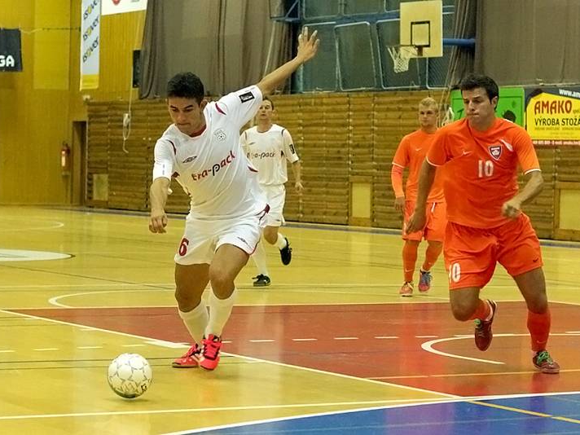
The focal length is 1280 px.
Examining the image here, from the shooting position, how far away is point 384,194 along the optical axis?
29.2 m

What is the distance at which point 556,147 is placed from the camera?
82.2ft

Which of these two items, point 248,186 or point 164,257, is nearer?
point 248,186

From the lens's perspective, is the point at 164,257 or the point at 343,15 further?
the point at 343,15

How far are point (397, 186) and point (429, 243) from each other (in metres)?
0.82

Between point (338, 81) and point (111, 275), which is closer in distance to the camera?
point (111, 275)

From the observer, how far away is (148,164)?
36.9 meters

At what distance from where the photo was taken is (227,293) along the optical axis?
8.66m

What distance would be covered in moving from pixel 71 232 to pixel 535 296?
1827 cm

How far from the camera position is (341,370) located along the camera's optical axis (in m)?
8.73

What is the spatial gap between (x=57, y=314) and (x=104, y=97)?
27876 mm

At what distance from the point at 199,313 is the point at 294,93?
23785mm

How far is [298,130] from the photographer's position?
3162 cm

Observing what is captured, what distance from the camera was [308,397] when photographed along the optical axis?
24.9 ft

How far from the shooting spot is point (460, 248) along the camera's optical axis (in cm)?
907

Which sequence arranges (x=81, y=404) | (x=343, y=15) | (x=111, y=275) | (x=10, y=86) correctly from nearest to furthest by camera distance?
(x=81, y=404)
(x=111, y=275)
(x=343, y=15)
(x=10, y=86)

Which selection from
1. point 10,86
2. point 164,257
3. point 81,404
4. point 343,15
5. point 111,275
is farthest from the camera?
point 10,86

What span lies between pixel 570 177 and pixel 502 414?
18.4 meters

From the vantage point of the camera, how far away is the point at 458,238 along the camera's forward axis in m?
9.12

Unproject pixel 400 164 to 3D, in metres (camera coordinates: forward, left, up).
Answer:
(14.62, -1.26, 0.60)

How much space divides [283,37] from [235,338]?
2205 cm

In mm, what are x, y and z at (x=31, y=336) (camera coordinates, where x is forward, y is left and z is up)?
(10214, 2069, -955)

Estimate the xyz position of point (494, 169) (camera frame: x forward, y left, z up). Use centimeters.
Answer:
(899, -144, 34)
